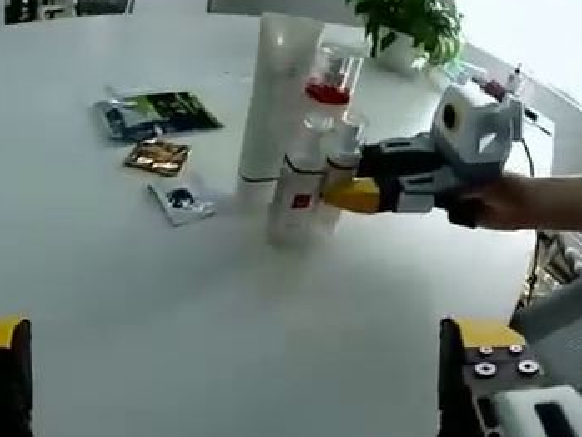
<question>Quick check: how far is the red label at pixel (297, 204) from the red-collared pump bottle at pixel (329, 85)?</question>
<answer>10.8 cm.</answer>
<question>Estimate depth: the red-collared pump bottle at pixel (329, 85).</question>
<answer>29.4 cm.</answer>
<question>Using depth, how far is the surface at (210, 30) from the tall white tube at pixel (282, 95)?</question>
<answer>75.7 cm.</answer>
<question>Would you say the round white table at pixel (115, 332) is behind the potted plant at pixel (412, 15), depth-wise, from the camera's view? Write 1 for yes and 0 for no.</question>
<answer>0</answer>
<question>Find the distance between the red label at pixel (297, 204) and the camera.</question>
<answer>29.5 cm.</answer>
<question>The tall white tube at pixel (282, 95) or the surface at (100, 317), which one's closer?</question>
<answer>The surface at (100, 317).</answer>
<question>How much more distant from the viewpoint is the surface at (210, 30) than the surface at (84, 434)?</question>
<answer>71.6 cm.</answer>
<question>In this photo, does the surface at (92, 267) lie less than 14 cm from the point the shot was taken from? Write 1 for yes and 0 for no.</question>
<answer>0</answer>
